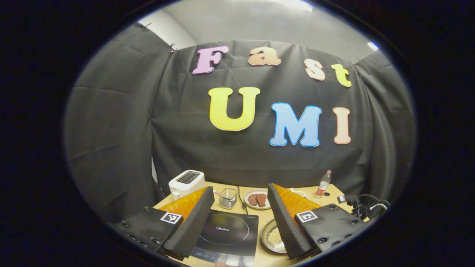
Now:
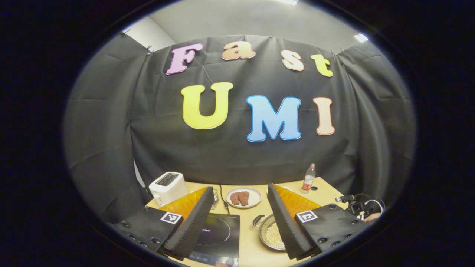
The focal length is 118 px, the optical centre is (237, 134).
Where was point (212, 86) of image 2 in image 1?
[240, 90]
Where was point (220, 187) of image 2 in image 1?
[238, 188]
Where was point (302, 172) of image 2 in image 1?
[318, 178]
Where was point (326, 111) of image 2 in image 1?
[344, 121]
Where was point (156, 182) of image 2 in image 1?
[176, 179]
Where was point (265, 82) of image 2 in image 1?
[289, 90]
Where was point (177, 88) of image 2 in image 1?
[204, 88]
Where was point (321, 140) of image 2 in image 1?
[337, 149]
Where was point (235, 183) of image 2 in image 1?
[253, 185]
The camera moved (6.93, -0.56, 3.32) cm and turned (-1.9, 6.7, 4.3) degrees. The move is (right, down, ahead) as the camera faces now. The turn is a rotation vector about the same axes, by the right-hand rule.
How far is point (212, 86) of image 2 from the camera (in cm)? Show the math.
In image 1: (240, 90)
Lens distortion: too large to triangulate
Estimated depth ≈ 72.1 cm
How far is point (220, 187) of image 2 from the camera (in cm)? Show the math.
In image 1: (238, 188)
Lens distortion: too large to triangulate
Estimated depth ≈ 78.8 cm
